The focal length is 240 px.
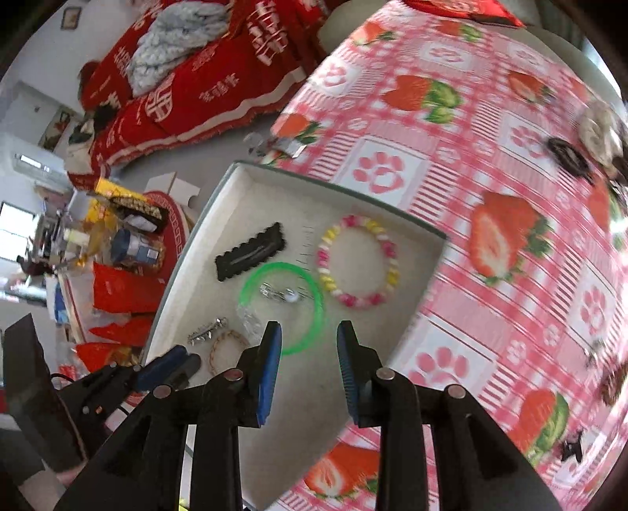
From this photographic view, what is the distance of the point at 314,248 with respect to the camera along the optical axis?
0.658ft

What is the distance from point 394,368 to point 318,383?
0.061 metres

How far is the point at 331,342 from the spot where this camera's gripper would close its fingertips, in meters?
0.058

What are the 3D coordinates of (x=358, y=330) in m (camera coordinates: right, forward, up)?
(0.038, 0.175, -0.047)

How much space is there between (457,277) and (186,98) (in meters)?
1.230

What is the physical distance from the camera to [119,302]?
0.414m

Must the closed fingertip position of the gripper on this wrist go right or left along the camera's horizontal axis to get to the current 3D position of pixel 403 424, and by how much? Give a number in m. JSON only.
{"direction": "right", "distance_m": 0.026}

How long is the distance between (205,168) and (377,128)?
1164 millimetres

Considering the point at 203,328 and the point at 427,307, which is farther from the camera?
the point at 203,328

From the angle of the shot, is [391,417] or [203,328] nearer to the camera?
[391,417]

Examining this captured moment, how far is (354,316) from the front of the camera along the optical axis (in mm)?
178

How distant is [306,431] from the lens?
173 millimetres

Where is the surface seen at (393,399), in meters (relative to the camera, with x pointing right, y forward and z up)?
(0.027, 0.065, -0.041)

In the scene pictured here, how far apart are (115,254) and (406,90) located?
692 mm

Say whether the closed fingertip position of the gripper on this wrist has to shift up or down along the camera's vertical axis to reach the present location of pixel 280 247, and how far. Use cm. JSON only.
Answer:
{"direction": "up", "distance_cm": 5.5}

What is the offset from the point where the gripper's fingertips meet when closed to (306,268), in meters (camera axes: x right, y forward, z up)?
(-0.002, 0.070, 0.036)

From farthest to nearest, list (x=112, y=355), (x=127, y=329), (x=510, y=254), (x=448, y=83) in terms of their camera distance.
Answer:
(x=112, y=355) > (x=127, y=329) > (x=448, y=83) > (x=510, y=254)

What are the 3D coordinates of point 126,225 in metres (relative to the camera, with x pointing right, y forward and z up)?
(-0.502, 0.528, 0.121)

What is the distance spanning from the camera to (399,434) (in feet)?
0.166

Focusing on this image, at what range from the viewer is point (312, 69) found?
63.3cm

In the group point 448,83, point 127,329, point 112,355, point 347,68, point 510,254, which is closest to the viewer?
point 510,254

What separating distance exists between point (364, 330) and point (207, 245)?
17.9cm

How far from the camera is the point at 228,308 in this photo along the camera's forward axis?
0.735 feet

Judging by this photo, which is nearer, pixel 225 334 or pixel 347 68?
pixel 225 334

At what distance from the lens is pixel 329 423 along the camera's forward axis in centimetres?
16.7

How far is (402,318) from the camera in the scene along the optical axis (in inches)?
6.47

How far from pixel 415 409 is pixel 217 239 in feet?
0.794
